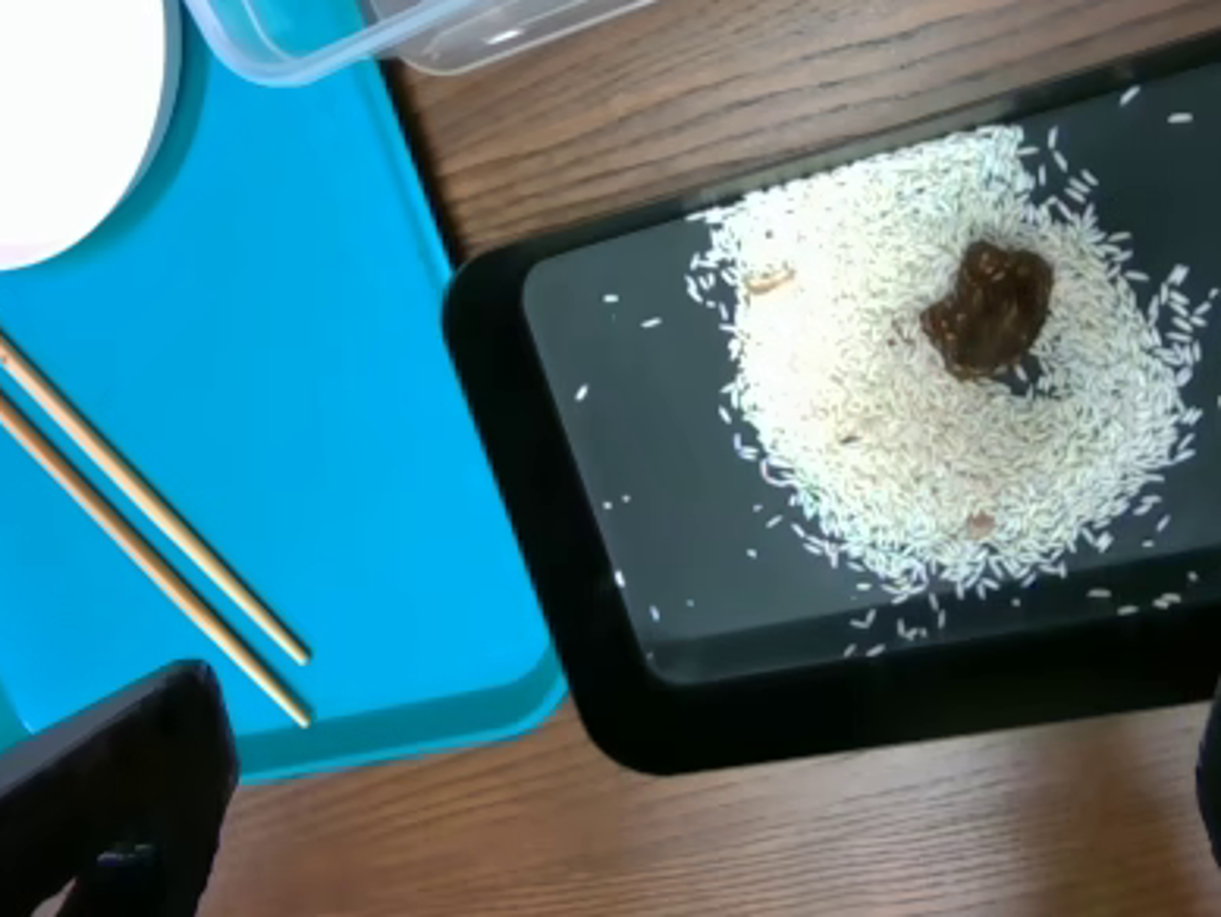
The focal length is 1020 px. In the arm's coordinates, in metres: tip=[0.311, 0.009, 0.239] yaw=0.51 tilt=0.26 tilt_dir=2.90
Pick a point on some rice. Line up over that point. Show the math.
Rice: at (918, 450)
Where the gripper would land: (860, 272)
Offset right in the image: about 0.021 m
Offset up in the image: about -0.058 m
Image right, in the arm's axes = (cos(yaw), sin(yaw)) = (cos(0.51), sin(0.51)) = (0.873, 0.488)
Image up, in the arm's axes = (-sin(yaw), cos(yaw)) = (-0.488, 0.873)
Move = offset right * image right + offset up * image up = 0.021 * (0.873, 0.488) + (-0.058) * (-0.488, 0.873) = (0.047, -0.040) m
New position = tip + move = (0.311, 0.009) + (0.047, -0.040) = (0.358, -0.031) m
Length of the move = sqrt(0.047^2 + (-0.040)^2) = 0.062 m
Lined up before moving (within 0.02 m)? 0.062 >= 0.02, so no
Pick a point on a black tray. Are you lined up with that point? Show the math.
Black tray: at (707, 635)
Where the gripper would land: (860, 272)
Offset right in the image: about -0.049 m
Offset up in the image: about -0.137 m
Image right, in the arm's axes = (cos(yaw), sin(yaw)) = (cos(0.51), sin(0.51)) = (0.873, 0.488)
Image up, in the arm's axes = (-sin(yaw), cos(yaw)) = (-0.488, 0.873)
Move = offset right * image right + offset up * image up = -0.049 * (0.873, 0.488) + (-0.137) * (-0.488, 0.873) = (0.024, -0.144) m
New position = tip + move = (0.311, 0.009) + (0.024, -0.144) = (0.335, -0.135) m
Length of the move = sqrt(0.024^2 + (-0.144)^2) = 0.146 m
Lined up (within 0.02 m)? 0.146 >= 0.02, so no
